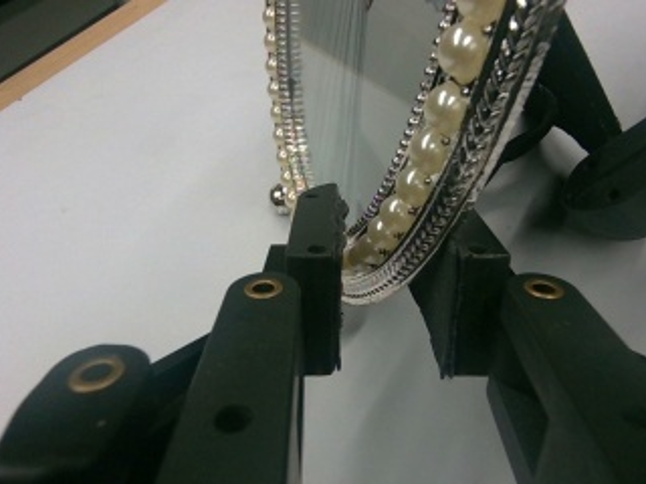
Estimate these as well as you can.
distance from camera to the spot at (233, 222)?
7.2 inches.
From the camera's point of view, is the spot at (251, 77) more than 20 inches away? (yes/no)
No.
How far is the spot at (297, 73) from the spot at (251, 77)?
5.3 inches.
